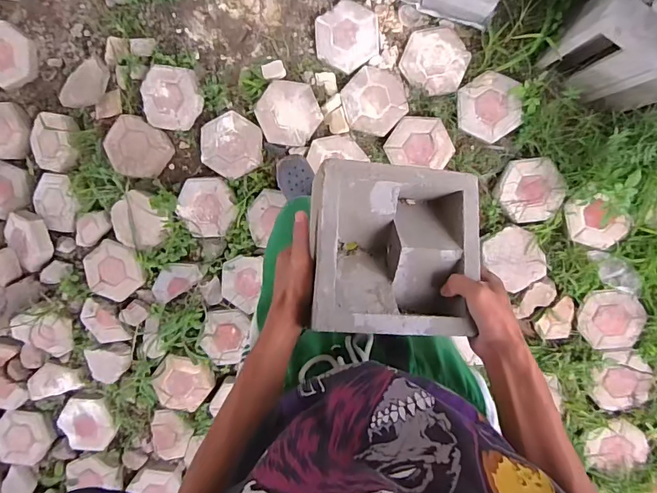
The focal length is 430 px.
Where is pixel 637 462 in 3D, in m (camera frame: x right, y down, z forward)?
(1.004, 0.701, 1.400)

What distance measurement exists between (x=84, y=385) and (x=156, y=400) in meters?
0.301

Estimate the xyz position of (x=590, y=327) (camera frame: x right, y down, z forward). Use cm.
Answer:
(84.9, 26.1, 137.9)

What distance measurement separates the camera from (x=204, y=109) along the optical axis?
140.6cm

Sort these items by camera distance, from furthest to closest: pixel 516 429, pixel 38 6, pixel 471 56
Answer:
pixel 38 6
pixel 471 56
pixel 516 429

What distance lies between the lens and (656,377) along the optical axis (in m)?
1.356

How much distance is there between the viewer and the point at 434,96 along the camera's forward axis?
1.329m

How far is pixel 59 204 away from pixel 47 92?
407 millimetres

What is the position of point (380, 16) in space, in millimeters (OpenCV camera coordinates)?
(165, -732, 1330)

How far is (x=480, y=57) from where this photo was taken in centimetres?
130.0

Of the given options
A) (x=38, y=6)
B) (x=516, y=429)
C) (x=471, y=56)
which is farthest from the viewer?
(x=38, y=6)

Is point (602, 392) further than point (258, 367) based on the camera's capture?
Yes

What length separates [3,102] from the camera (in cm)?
155.2

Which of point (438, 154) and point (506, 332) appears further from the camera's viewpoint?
point (438, 154)

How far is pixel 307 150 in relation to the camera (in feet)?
4.584

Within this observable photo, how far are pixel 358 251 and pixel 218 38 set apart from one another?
1144mm

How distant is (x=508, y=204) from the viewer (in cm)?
135.9

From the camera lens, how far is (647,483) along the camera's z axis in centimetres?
138.9

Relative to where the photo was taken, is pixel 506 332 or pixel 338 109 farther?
pixel 338 109

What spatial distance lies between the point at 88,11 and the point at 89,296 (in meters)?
0.981

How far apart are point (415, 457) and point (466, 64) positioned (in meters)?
1.250

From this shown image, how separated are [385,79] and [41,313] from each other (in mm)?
1377

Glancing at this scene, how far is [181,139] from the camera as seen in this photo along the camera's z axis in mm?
1423
